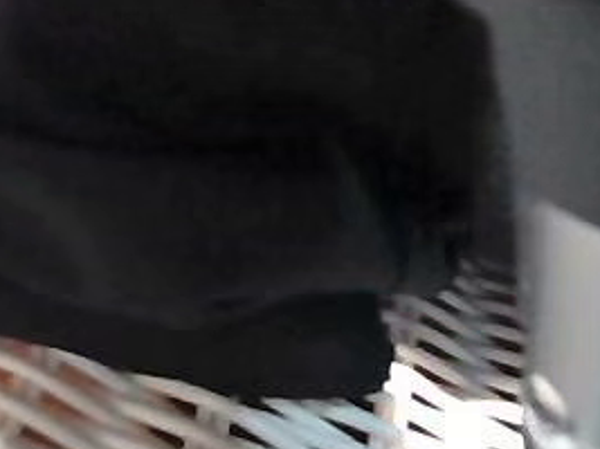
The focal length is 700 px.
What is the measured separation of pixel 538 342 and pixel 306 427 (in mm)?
55

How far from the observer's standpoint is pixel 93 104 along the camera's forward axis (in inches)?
4.10

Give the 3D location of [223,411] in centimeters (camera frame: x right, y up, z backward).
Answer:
(-1.4, -3.2, -12.6)

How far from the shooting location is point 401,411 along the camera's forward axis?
0.465ft

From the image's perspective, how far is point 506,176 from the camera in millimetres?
120

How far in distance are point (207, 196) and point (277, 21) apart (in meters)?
0.029

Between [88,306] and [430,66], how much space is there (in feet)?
0.215

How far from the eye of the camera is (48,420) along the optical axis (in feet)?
0.378

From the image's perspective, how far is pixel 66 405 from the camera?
11.7 centimetres

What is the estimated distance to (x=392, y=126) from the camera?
0.369 ft

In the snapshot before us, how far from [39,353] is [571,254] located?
0.085 m

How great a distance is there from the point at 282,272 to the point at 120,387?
3.8cm

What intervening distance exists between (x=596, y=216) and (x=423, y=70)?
46mm

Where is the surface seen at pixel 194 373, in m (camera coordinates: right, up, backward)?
(-0.018, -0.025, -0.120)

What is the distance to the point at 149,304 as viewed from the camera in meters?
0.107

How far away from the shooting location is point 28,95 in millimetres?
102

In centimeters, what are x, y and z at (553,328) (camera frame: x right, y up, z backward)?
(2.8, -1.1, -8.4)

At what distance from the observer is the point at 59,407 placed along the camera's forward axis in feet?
0.383
